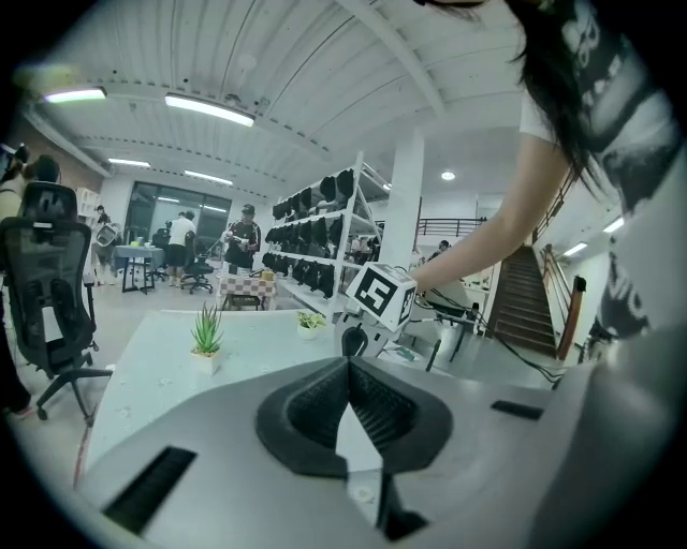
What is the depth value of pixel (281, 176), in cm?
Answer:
367.7 cm
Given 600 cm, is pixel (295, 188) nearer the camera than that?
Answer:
yes
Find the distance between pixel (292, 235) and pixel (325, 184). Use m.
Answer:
0.739 m
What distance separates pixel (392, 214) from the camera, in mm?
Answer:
1509 mm
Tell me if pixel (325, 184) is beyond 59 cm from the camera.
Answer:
yes
